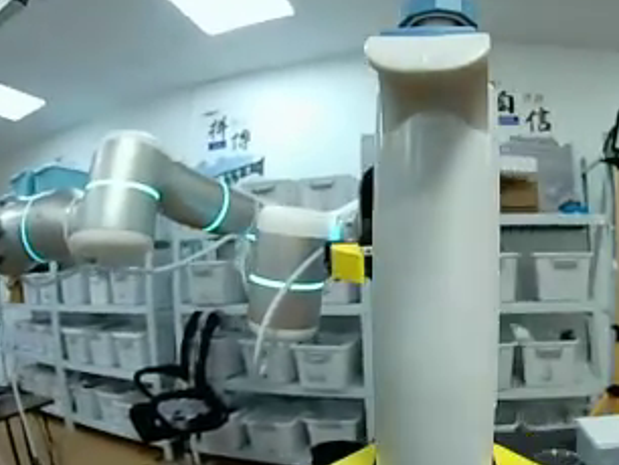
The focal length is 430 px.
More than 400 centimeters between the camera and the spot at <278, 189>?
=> no
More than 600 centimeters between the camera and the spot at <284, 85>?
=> no
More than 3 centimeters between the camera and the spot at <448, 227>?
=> yes
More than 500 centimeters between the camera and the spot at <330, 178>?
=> no
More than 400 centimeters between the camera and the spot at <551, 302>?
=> no
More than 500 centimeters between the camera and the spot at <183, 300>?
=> no
